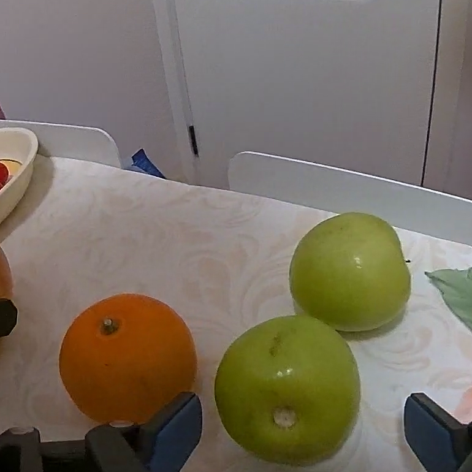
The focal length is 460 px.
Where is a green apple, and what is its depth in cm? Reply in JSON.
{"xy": [288, 387], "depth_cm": 14.6}
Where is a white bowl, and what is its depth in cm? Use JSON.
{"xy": [16, 144], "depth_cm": 35.1}
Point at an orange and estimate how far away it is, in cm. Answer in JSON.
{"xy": [128, 357], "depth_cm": 16.1}
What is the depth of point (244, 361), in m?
0.150
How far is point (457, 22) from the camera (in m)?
0.851
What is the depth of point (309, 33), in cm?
103.3
